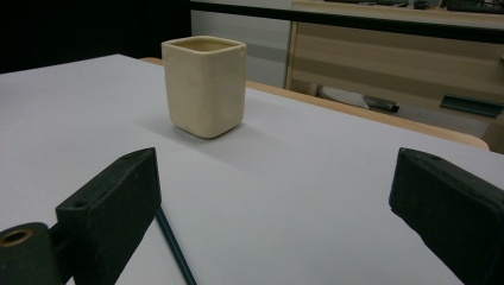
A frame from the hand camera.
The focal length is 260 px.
Q: what depth is the cup at
Round it.
A: Roughly 11 inches.
Q: what depth is the brush handle at
Round it.
A: Roughly 7 inches.
Q: What is the Euclidean distance between the cup near (203, 84) and the brush handle near (174, 245)? Round it.
A: Roughly 6 inches.
